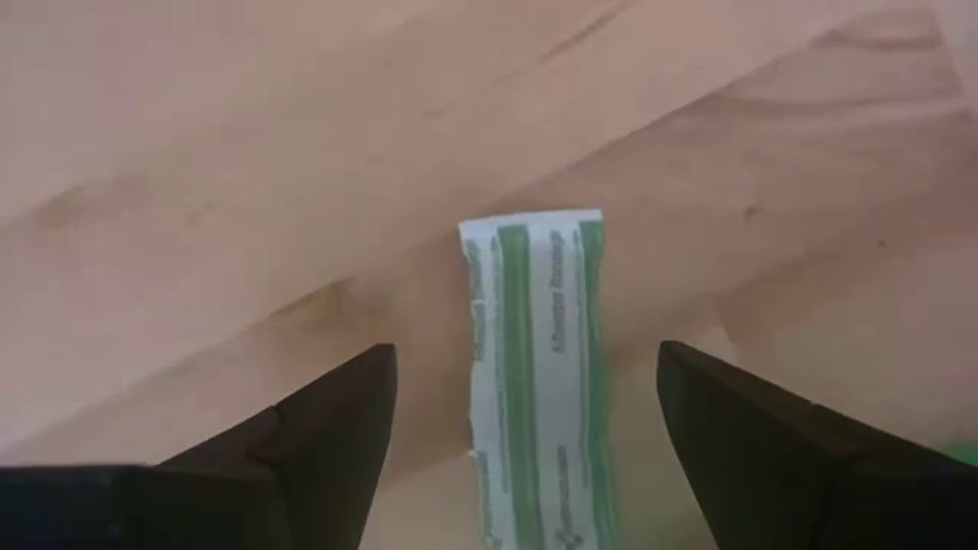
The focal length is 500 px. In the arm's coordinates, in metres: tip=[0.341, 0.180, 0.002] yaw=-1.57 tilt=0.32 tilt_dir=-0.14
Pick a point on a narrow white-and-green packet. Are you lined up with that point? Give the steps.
Narrow white-and-green packet: pixel (538, 367)
Where the gripper would land: (528, 352)
Error right in the image ≈ 0.002 m
Error up in the image ≈ -0.004 m
Image right, in the arm's axes = (cos(yaw), sin(yaw)) = (cos(-1.57), sin(-1.57)) = (0.001, -1.000)
Image up, in the arm's axes = (-sin(yaw), cos(yaw)) = (1.000, 0.001)
Move = error right × image right + error up × image up = 0.002 × (0.001, -1.000) + (-0.004) × (1.000, 0.001) = (-0.004, -0.002) m
Target = tip + move = (0.341, 0.180) + (-0.004, -0.002) = (0.337, 0.178) m
Length of the move = √((-0.004)² + (-0.002)²) = 0.004 m
Lined up (within 0.02 m)? 0.004 < 0.02, so yes
